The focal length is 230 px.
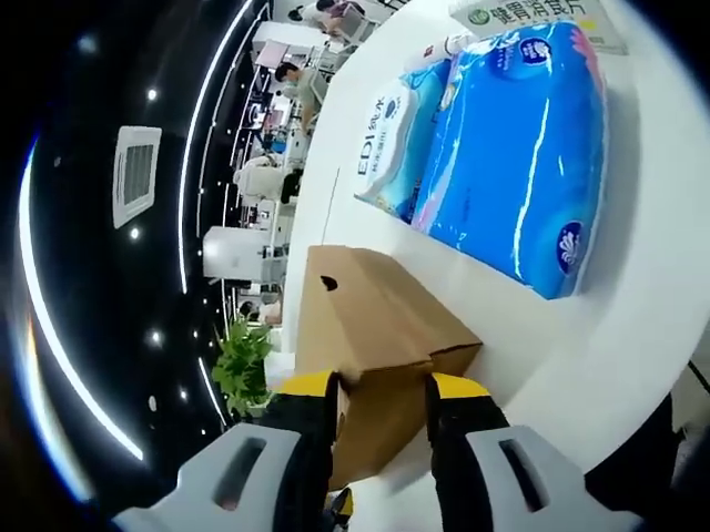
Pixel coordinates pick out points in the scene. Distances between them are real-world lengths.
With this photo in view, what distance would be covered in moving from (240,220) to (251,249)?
0.917 meters

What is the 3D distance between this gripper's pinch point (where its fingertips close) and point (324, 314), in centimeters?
5.7

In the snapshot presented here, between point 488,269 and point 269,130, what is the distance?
3537mm

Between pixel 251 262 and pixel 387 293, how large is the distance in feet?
19.053

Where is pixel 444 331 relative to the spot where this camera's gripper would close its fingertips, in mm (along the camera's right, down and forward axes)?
(34, -16, 14)

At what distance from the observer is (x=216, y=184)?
455.4 cm

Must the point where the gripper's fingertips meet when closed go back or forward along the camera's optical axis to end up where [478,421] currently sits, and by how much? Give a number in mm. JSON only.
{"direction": "back", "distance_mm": 64}

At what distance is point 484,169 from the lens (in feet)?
0.285

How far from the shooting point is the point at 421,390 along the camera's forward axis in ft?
0.406

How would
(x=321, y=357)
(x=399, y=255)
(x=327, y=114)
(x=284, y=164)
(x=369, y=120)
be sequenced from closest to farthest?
(x=321, y=357), (x=369, y=120), (x=399, y=255), (x=327, y=114), (x=284, y=164)

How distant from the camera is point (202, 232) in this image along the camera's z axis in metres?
4.373

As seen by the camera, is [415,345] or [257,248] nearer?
[415,345]

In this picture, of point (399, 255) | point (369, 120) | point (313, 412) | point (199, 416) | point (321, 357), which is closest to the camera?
point (313, 412)

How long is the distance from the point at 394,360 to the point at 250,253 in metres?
5.821

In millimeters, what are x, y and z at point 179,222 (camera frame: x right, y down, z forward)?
(-3385, -848, 2973)

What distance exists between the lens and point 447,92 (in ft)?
0.349

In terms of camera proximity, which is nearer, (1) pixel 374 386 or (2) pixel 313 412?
(2) pixel 313 412

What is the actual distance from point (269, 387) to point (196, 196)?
5048mm

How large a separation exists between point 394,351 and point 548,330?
0.090m

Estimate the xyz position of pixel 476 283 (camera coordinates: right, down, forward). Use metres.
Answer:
(0.073, 0.009, 0.156)

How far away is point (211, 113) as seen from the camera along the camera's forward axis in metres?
3.213

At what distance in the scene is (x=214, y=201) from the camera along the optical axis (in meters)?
4.701

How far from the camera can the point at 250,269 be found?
5.198 m

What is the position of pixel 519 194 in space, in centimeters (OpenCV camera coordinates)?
(5.5, -2.9, 7.3)

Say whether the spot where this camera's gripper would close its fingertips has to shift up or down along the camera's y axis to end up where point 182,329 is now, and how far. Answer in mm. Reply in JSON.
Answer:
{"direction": "down", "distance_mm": 1134}

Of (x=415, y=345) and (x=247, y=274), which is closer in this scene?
(x=415, y=345)

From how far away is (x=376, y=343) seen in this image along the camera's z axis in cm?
11.6
